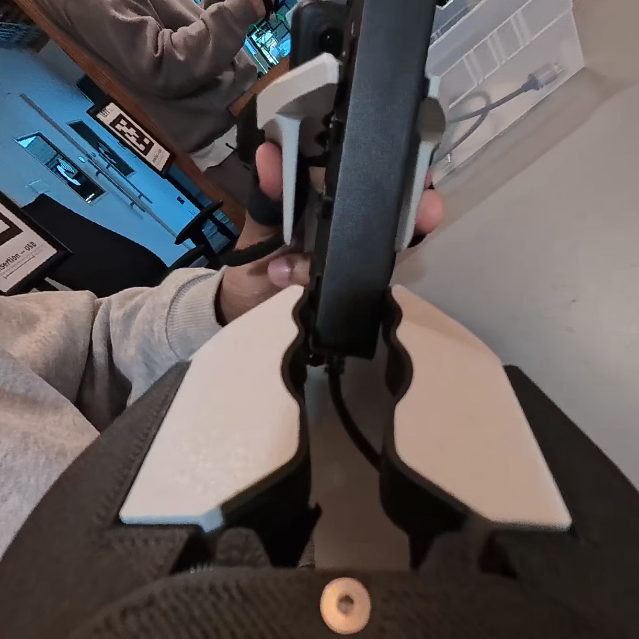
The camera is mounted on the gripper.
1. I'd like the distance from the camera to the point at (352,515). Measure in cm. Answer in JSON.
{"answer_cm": 20.9}
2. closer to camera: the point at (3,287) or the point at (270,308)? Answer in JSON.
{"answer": "point at (270,308)"}
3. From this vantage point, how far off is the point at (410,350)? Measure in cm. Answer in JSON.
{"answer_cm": 9.9}
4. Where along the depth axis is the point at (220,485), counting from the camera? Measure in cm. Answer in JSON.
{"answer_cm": 7.0}
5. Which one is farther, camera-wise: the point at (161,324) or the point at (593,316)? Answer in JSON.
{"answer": "point at (161,324)"}
